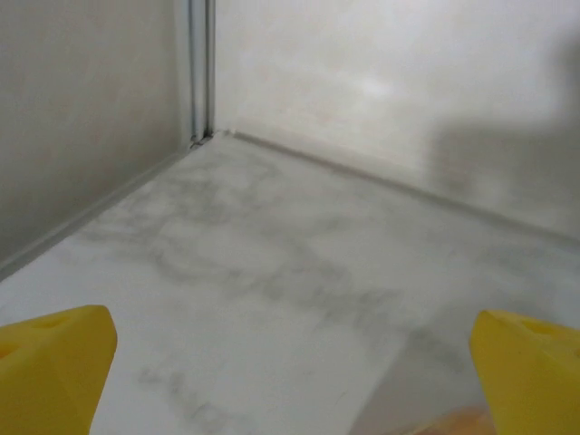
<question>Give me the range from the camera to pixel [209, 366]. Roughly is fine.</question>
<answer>It's about 24 cm away.</answer>
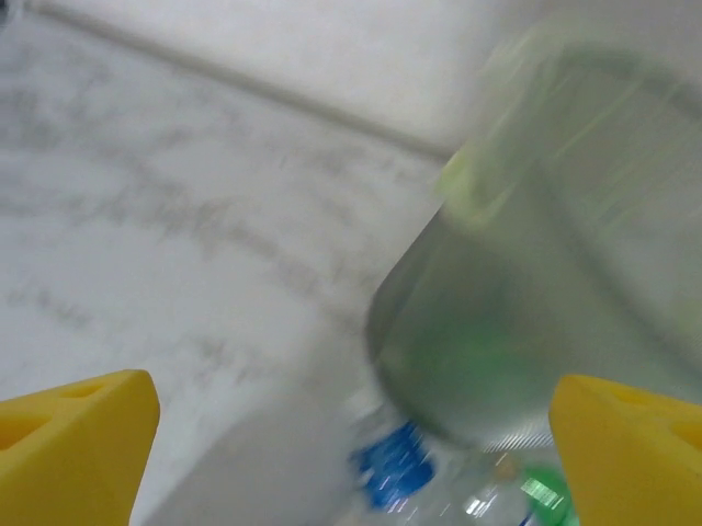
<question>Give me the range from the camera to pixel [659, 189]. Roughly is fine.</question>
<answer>It's about 37 cm away.</answer>
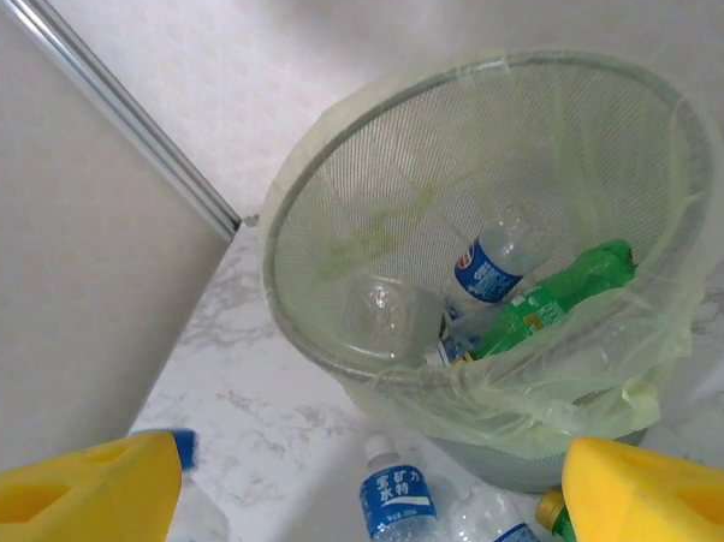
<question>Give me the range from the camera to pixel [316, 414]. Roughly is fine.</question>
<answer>It's about 57 cm away.</answer>
